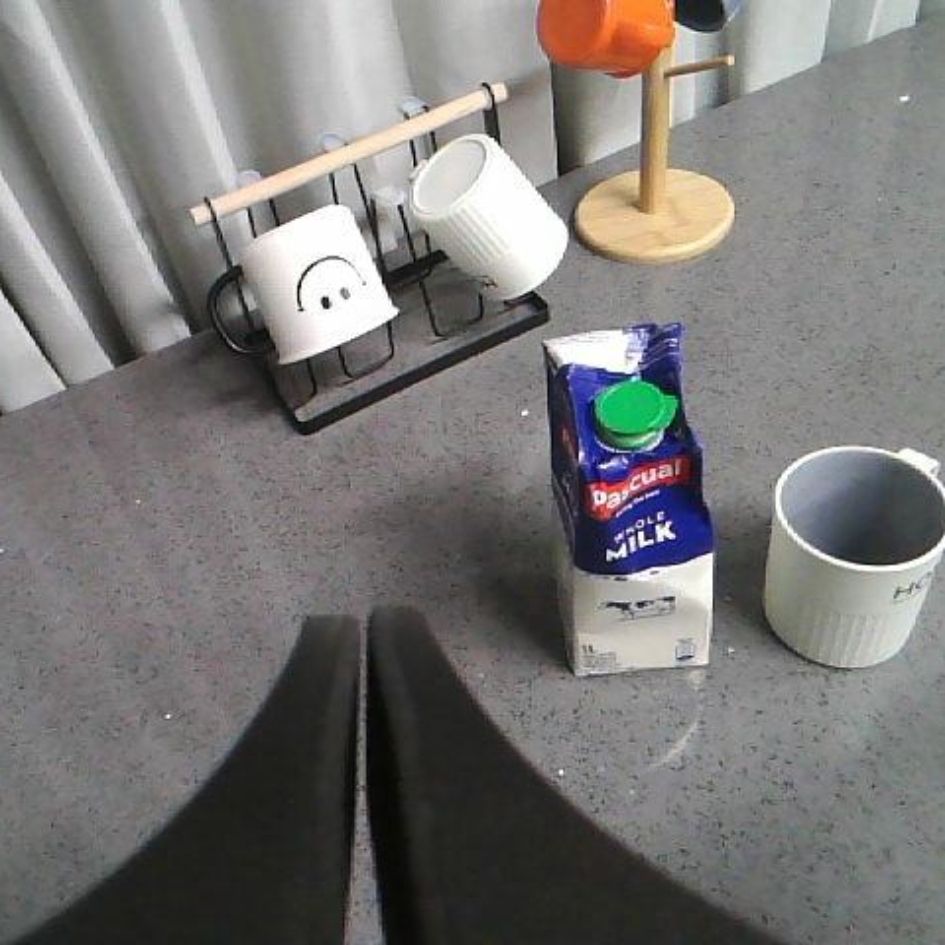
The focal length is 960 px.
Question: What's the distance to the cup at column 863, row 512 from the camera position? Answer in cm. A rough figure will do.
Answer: 54 centimeters

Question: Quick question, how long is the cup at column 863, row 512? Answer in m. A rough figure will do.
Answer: 0.12 meters

